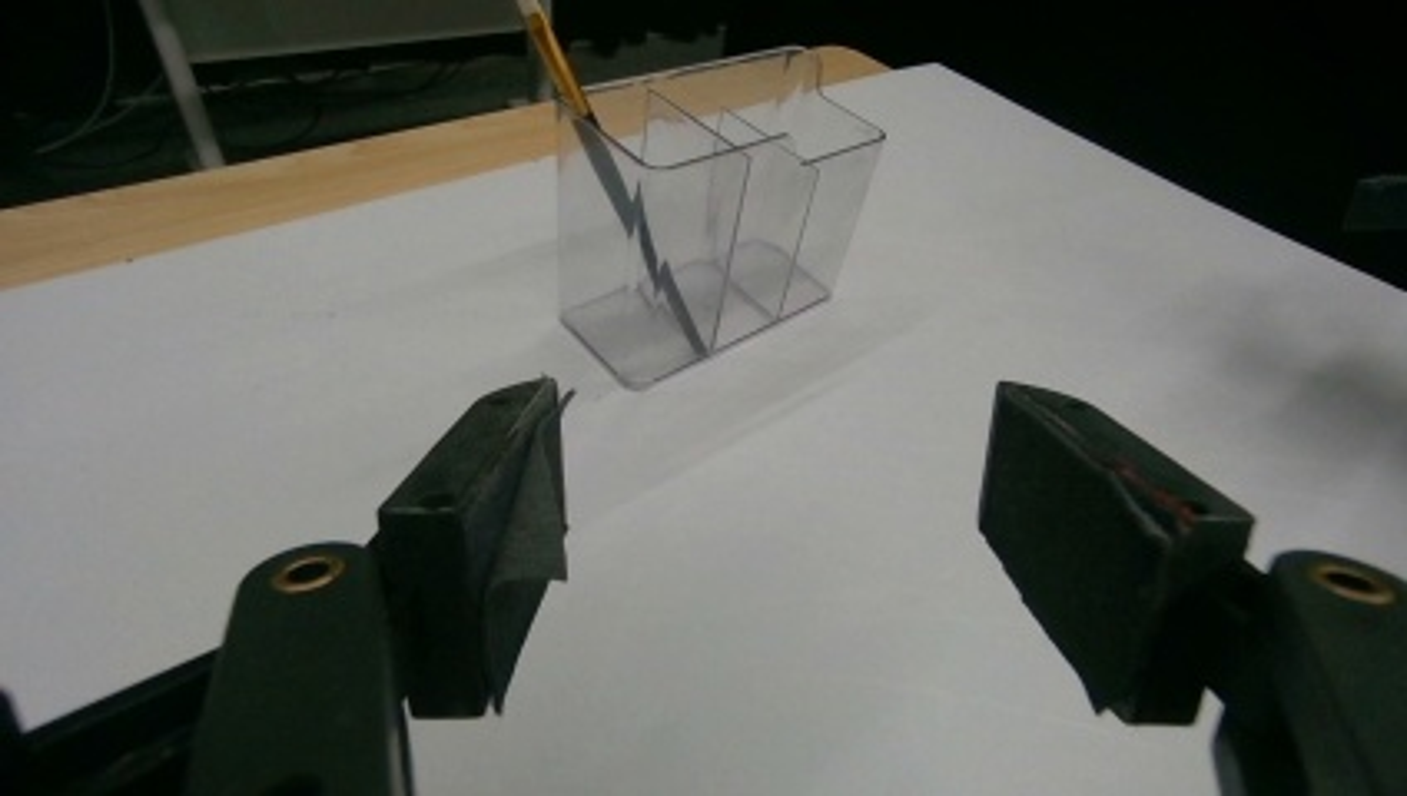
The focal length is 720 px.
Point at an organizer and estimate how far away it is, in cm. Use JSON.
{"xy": [715, 170], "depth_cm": 24.1}
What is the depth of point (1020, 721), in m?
0.223
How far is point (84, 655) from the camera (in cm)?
19.6
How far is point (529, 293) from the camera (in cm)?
33.3
